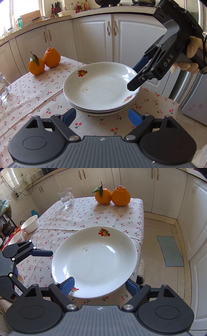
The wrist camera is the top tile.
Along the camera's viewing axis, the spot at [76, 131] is 17.0 cm out.
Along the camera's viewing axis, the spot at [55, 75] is 34.4 cm out.
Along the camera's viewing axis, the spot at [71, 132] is 6.5 cm out.
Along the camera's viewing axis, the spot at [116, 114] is 19.9 cm out.
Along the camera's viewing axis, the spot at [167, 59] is 10.6 cm out.
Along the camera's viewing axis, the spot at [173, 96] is 73.6 cm out.
